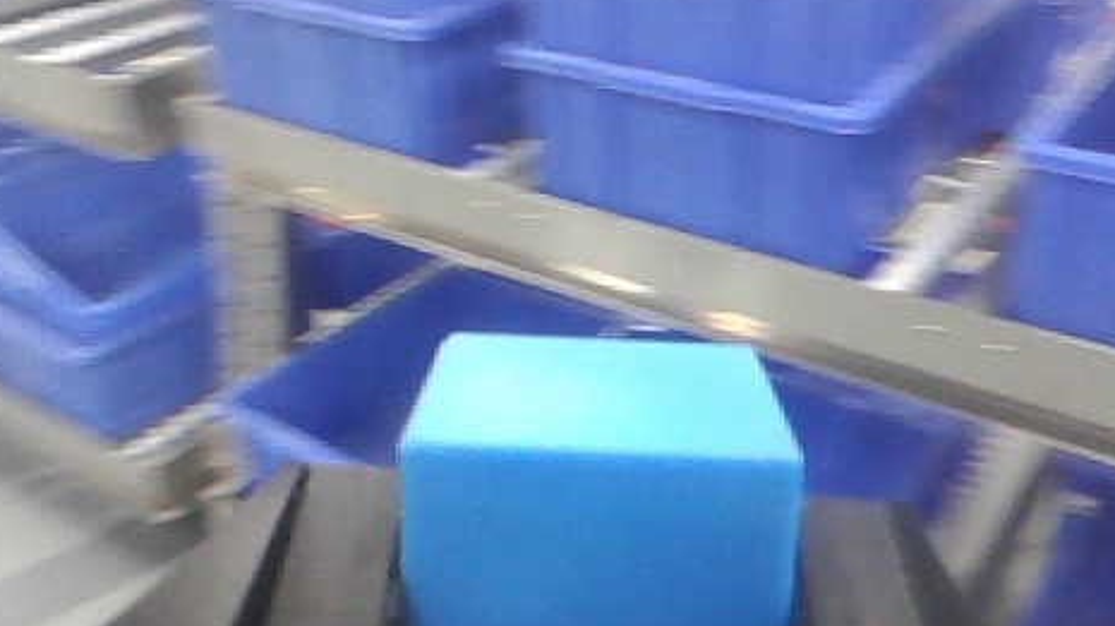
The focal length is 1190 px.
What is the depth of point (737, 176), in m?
1.015
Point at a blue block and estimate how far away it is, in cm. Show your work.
Location: (600, 488)
Edges: (403, 558), (791, 575)
Size in the image = √((791 - 403)² + (575 - 558)²) = 388 px
Physical size ≈ 3.2 cm
Distance from the camera = focal length · physical size / size in the image = 1190 · 3.2 / 388 = 9.8 cm
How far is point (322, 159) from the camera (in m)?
1.283
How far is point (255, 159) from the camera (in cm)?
134.8
